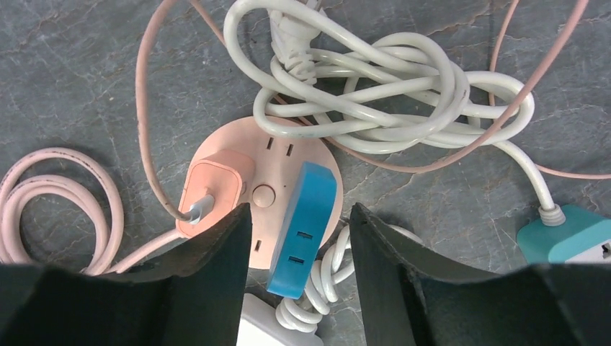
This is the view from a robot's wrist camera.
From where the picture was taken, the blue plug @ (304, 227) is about 14 cm away.
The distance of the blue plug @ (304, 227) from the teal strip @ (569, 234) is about 18 cm.
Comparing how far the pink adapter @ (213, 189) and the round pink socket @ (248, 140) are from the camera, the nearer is the pink adapter.
